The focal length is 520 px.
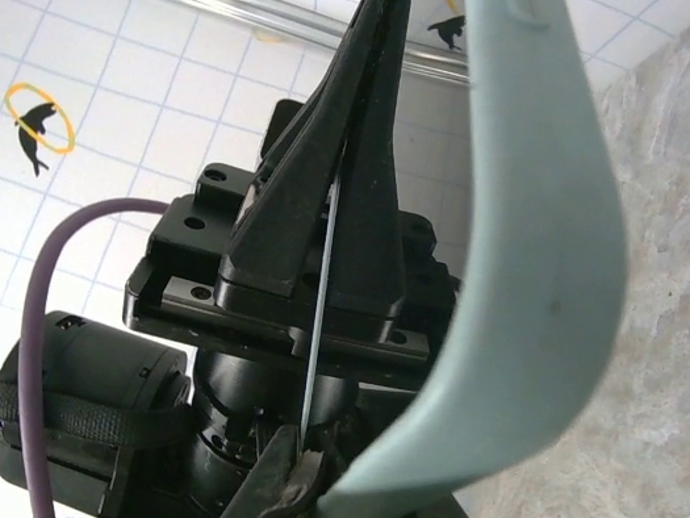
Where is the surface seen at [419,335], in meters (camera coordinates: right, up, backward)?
(0.021, -0.022, -0.149)

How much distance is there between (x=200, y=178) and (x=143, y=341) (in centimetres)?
8.0

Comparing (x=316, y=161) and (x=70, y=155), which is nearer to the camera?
(x=316, y=161)

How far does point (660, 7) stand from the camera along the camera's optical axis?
0.50 meters

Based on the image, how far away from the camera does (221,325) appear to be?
0.15 meters

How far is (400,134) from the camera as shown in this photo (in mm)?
690

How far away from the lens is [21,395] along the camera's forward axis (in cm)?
17.6

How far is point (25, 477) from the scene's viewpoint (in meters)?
0.19

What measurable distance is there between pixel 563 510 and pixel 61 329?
0.41 meters

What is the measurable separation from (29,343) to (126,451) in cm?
5.3

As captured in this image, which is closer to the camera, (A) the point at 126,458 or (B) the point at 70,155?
(A) the point at 126,458

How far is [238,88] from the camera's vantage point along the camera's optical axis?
0.69 m

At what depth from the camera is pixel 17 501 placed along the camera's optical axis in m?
0.60

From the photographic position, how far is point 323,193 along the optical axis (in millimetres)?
129

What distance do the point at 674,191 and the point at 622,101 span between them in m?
0.19

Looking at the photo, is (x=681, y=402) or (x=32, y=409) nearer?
(x=32, y=409)

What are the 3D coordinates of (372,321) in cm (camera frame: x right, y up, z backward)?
(0.7, -1.6, -13.6)
